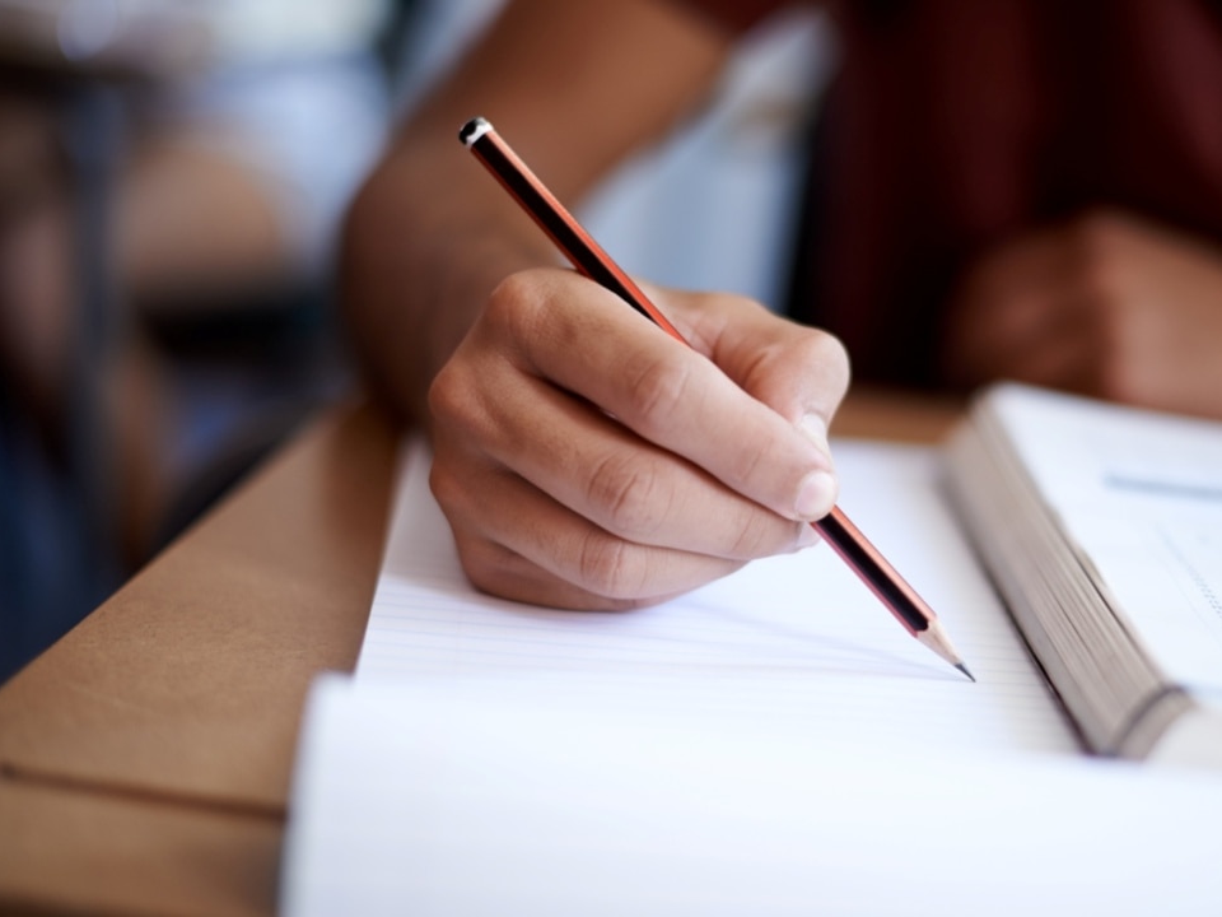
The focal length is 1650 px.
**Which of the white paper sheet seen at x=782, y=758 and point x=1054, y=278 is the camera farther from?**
Point x=1054, y=278.

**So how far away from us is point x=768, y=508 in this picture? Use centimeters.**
38.6 cm.

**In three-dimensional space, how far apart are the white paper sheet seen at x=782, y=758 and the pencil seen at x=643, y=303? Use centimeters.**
13.1 cm.

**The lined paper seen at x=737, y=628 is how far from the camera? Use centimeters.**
40.2 cm.

